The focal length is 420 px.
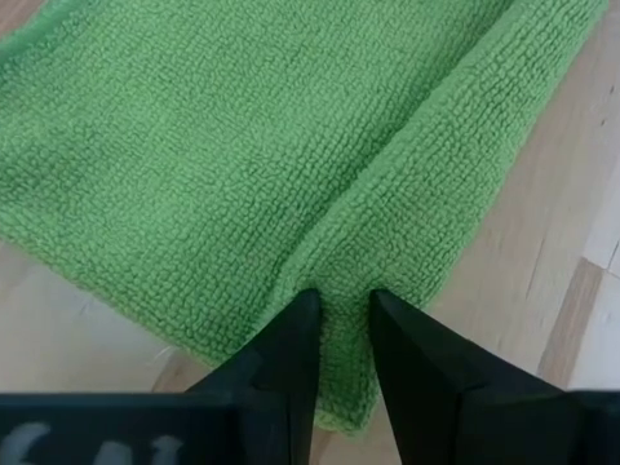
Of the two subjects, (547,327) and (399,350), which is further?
(547,327)

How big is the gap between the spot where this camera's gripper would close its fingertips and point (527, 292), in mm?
50

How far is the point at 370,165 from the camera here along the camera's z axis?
0.347ft

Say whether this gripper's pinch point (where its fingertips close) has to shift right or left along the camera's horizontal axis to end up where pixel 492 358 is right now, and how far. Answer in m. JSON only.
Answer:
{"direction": "right", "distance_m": 0.022}

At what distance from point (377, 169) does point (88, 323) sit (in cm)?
7.8

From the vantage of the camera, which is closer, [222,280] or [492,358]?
[492,358]

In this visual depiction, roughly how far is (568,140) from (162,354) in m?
0.125

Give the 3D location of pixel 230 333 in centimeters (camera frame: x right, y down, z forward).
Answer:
(-1.9, 2.4, 9.9)

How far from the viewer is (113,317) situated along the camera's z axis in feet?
0.317

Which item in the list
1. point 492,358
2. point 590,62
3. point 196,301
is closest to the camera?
point 492,358

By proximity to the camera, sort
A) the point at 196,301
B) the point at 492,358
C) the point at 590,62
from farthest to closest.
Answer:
the point at 590,62 → the point at 196,301 → the point at 492,358

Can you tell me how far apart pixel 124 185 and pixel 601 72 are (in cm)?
14.1

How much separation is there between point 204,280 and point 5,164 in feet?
0.176

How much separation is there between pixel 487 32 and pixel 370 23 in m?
0.033

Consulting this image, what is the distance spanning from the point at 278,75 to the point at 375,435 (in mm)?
96

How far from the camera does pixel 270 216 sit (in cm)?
10.5

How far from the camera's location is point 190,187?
104 millimetres

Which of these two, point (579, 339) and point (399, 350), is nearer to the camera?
point (399, 350)

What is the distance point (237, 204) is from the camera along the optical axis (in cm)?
10.4

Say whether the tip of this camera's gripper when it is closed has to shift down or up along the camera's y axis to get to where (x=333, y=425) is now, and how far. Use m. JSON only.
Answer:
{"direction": "down", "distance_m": 0.025}

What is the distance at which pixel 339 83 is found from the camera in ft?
0.377

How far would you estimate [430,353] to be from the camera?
70 millimetres

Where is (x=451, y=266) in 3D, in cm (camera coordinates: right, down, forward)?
(3.5, 0.9, 10.6)

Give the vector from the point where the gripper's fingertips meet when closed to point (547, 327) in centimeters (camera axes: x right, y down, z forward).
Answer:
(5.5, 0.5, 0.2)

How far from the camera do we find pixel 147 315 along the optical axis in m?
0.095

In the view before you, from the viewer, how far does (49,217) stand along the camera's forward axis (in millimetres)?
96

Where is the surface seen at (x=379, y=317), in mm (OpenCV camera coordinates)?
(15, 19, 94)
